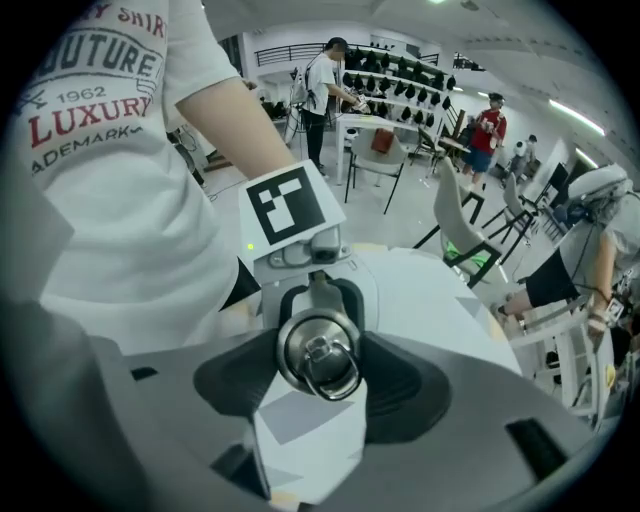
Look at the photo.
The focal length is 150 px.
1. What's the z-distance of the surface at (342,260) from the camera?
Somewhere near 5.9 in.
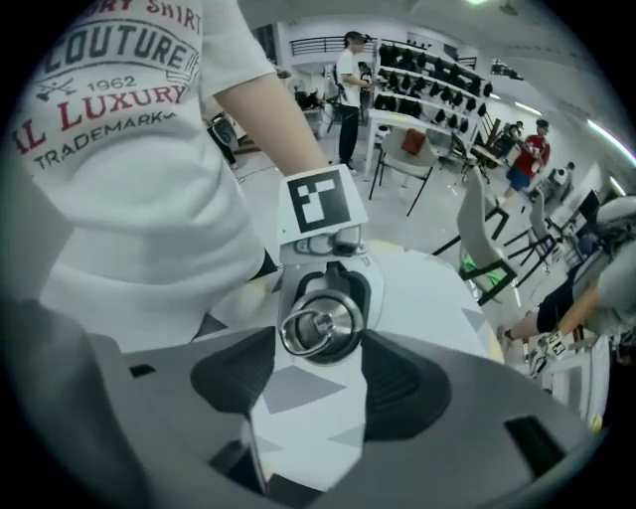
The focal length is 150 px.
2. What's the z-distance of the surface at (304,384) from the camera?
Somewhere near 6.9 in.
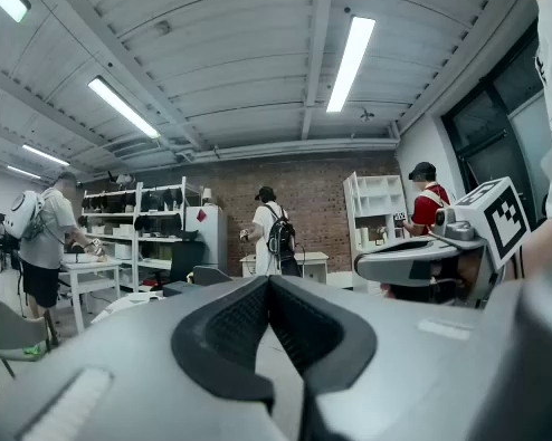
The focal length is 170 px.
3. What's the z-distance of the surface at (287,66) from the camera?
Somewhere near 59.5 in.
